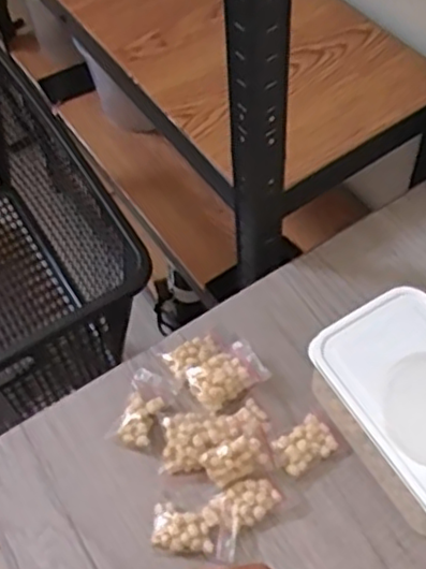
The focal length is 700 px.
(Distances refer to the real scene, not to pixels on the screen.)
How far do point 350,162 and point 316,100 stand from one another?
0.087m

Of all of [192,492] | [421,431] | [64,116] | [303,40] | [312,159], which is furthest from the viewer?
[64,116]

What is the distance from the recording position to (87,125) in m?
1.302

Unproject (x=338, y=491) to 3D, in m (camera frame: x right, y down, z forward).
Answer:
(0.116, 0.189, 0.675)

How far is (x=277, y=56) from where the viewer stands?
1.876 ft

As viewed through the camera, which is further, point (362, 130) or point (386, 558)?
point (362, 130)

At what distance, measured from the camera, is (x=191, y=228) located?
47.66 inches

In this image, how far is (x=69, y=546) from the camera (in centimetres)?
66.2

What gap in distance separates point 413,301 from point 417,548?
212mm

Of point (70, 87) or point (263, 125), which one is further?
point (70, 87)

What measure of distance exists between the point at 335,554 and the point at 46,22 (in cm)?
104.2

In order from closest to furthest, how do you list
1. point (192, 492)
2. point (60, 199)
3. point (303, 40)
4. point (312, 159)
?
point (192, 492) → point (312, 159) → point (303, 40) → point (60, 199)

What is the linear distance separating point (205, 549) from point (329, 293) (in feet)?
0.963

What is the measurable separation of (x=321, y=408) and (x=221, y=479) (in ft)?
0.403

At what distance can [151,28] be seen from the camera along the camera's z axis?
886mm

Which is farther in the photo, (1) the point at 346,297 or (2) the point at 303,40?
(2) the point at 303,40

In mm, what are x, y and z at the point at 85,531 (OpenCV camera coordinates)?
(-118, 226, 666)

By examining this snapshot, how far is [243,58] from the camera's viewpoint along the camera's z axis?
0.577 metres

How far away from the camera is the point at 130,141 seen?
1.270 metres

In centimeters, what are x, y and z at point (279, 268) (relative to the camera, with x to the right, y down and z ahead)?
(7.5, -1.9, 79.8)

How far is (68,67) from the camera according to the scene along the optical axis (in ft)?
4.346

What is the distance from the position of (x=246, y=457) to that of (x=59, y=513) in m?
0.184

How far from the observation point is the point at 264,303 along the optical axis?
77.4 cm
